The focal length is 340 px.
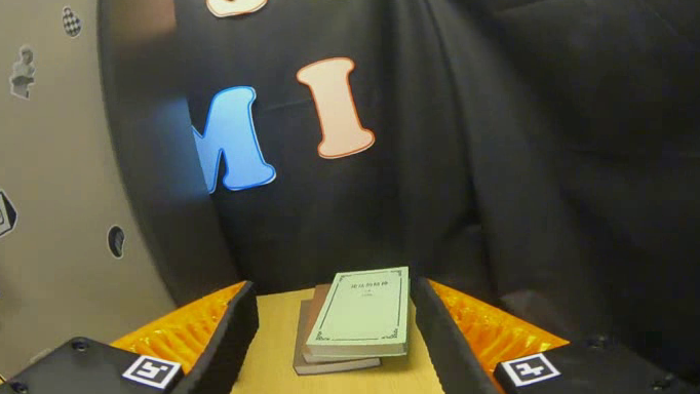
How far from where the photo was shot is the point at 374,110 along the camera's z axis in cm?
85.8

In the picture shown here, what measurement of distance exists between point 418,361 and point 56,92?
0.696 metres

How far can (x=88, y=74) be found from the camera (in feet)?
0.907

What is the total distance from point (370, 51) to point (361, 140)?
28.4 cm

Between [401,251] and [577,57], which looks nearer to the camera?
[577,57]

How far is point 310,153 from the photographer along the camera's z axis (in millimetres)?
867

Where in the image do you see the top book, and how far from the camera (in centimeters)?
(362,312), 58.1 centimeters

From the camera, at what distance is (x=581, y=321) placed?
586 mm

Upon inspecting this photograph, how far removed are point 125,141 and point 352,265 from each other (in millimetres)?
735

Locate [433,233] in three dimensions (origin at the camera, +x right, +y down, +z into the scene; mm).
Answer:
(242, 124, 928)

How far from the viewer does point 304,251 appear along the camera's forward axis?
918 millimetres

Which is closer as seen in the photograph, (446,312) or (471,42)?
(446,312)

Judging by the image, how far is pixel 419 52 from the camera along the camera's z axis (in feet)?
2.634

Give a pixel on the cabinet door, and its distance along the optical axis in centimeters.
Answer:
[56,132], 22.7 centimeters

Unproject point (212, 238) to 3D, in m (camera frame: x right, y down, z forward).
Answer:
(-0.286, 0.107, 0.648)

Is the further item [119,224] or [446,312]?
[119,224]

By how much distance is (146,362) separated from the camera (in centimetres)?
7.0

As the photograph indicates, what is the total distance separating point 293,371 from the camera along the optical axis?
54.2 cm

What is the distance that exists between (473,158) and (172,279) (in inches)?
27.62
